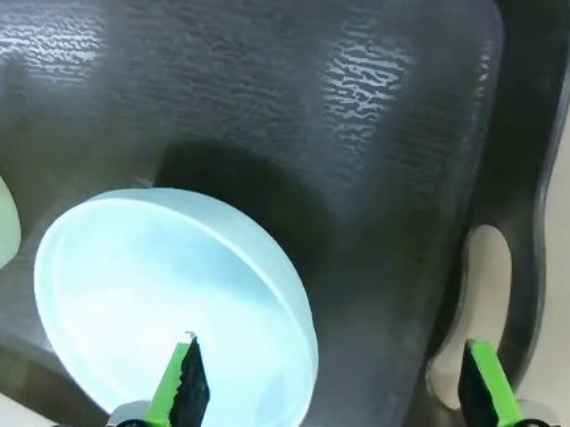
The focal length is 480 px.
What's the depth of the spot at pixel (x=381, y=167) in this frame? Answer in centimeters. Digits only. 17.1
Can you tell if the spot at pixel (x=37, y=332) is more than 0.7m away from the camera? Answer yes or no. no
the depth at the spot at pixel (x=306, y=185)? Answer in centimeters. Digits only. 18.2
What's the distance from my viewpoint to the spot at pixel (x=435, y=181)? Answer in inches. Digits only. 6.6
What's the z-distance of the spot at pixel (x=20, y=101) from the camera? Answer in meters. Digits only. 0.208
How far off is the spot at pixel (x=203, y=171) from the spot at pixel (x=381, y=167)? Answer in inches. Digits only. 2.8
